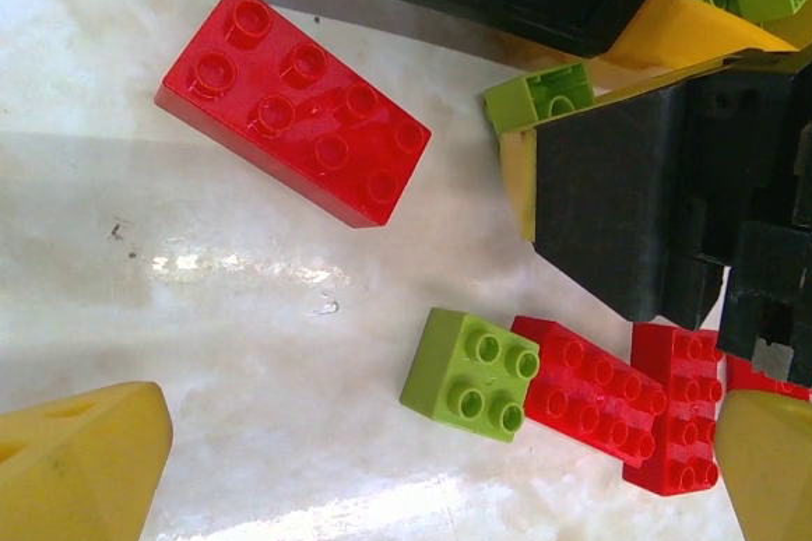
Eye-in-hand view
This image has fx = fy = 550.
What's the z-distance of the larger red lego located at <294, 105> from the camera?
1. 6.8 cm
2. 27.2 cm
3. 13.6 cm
3. 13.6 cm
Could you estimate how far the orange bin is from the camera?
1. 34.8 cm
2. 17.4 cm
2. 17.4 cm
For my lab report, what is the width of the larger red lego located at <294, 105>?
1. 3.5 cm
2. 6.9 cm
1. 3.5 cm
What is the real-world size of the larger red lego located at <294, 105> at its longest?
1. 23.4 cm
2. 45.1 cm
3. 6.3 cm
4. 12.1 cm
3. 6.3 cm
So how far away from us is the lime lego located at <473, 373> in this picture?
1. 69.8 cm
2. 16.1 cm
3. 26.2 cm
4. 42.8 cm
2. 16.1 cm
